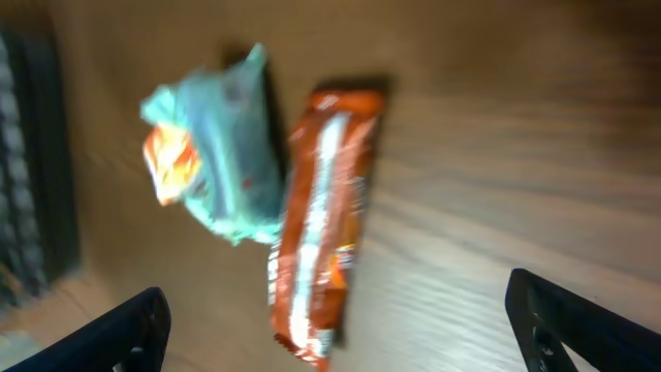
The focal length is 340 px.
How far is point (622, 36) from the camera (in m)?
0.122
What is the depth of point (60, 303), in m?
0.544
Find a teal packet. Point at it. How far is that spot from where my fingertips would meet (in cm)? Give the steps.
Where the fingertips would meet: pixel (326, 307), depth ≈ 9.5 cm
Teal packet: pixel (212, 104), depth ≈ 19.7 cm
Forward = object depth - fingertip depth = 19.7 - 9.5 = 10.2 cm
Right of the fingertips ≈ -6.8 cm
Down from the fingertips ≈ -8.2 cm
Total distance = √(forward² + right² + down²) = √(10.2² + (-6.8)² + (-8.2)²) = 14.7 cm
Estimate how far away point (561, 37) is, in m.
0.131
